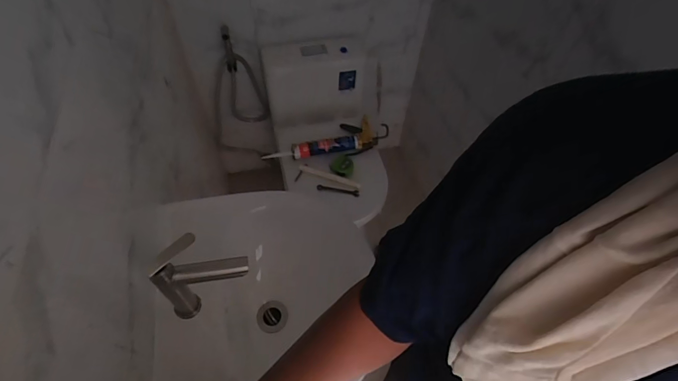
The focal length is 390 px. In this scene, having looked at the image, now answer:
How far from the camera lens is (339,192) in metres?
1.32

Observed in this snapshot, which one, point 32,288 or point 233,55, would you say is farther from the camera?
point 233,55

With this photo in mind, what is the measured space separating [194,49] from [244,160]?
26.74 inches

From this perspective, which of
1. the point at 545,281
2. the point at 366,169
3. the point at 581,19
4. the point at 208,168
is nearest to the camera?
the point at 545,281

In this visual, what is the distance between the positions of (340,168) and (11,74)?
98.6cm

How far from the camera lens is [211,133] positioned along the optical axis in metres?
1.72

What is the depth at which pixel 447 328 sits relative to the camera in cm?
33.1

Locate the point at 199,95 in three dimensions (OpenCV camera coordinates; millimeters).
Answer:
(-537, -366, 1512)

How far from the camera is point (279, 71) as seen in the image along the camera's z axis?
4.467 feet

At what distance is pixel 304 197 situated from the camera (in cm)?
78.6

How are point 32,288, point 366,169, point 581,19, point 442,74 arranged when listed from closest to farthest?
point 32,288
point 581,19
point 366,169
point 442,74

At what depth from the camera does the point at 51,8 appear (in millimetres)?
470

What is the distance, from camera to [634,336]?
178 mm

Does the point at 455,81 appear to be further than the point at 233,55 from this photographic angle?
Yes

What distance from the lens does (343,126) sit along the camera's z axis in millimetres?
1469

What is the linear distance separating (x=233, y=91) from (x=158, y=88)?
274mm

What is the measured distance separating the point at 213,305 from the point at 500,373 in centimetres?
61.0

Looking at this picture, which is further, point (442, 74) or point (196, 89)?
point (442, 74)

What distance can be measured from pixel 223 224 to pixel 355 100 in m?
1.10

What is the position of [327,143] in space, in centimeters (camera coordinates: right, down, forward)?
(-3.9, -16.4, 136.9)

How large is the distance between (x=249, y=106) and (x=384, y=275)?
4.622 feet

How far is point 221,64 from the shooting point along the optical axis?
141.0cm

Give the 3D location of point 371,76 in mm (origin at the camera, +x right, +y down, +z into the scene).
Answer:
(138, -485, 1665)
